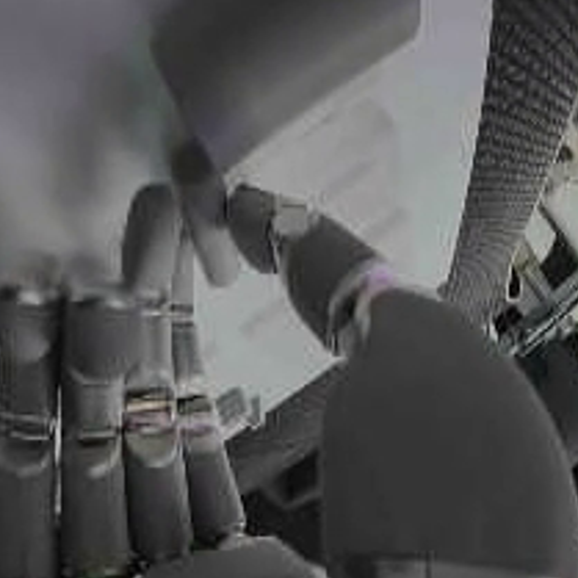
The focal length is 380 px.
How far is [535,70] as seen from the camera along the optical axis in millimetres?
180

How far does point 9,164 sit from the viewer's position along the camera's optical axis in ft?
0.277

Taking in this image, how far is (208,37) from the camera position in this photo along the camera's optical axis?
0.238 ft

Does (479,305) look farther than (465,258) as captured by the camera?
Yes

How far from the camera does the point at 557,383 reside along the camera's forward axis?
3.160ft

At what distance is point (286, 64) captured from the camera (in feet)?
0.249

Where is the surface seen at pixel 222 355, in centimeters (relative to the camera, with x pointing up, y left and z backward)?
(-3.2, 4.0, -22.2)

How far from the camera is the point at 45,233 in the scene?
0.105 metres

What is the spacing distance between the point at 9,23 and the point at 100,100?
31 millimetres

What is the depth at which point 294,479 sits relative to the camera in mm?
1326

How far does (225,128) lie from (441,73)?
0.374 feet

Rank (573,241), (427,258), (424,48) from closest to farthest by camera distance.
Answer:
(424,48) → (427,258) → (573,241)

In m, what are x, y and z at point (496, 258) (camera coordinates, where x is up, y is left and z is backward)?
(0.031, -0.239, -0.395)

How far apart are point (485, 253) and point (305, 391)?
22.0cm

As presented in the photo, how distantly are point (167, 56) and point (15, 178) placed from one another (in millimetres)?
56

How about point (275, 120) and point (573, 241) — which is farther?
point (573, 241)

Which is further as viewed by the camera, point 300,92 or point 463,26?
point 463,26

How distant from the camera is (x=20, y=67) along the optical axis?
71 mm

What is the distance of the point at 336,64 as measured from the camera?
8.1 cm

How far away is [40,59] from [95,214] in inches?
1.87

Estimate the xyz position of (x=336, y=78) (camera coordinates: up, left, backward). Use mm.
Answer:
(40, -12, -84)

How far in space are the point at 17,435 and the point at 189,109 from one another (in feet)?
0.235

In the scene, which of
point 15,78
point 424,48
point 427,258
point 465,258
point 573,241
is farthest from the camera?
point 573,241
